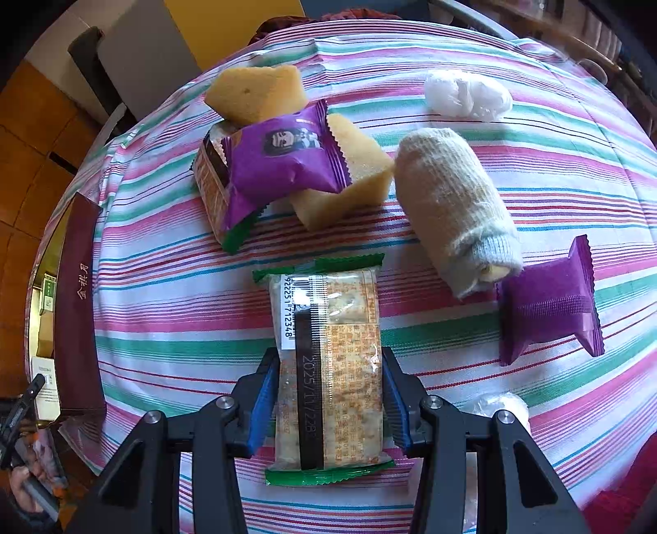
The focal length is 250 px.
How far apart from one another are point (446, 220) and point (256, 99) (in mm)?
153

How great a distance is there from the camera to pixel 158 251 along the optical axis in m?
0.18

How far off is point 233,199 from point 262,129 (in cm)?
3.5

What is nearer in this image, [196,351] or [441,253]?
[441,253]

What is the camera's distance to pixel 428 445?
6.2 cm

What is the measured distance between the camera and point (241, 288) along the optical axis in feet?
0.49

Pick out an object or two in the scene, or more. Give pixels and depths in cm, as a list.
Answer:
- striped cloth [164,328]: 15.6 cm
- crinkly cracker packet [328,361]: 10.2 cm

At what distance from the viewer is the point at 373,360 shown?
4.07 inches

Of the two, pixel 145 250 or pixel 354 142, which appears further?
pixel 145 250

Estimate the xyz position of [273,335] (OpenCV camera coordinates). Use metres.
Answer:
(-0.030, 0.027, 0.137)

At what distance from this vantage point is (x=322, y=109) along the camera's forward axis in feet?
0.33

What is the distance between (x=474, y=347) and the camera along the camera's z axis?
111 mm

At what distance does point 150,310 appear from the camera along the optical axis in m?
0.16

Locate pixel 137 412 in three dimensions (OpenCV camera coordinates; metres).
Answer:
(-0.153, 0.100, 0.143)

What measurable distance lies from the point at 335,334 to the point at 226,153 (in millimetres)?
101

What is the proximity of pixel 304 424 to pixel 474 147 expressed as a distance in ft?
0.66

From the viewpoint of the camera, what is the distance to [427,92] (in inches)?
5.19

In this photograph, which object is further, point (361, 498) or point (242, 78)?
point (242, 78)
